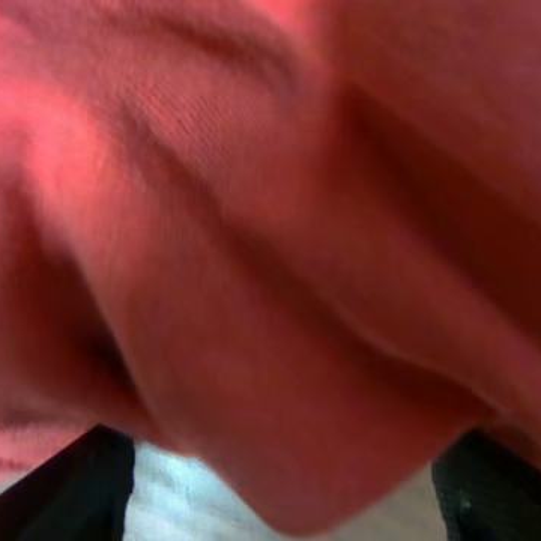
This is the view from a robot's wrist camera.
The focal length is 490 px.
TCP correction for the cloth at [385, 211] (millimetres): 18 right and 45 up
the cloth at [385, 211] along-axis offset from the fingertips (millimetres): 9
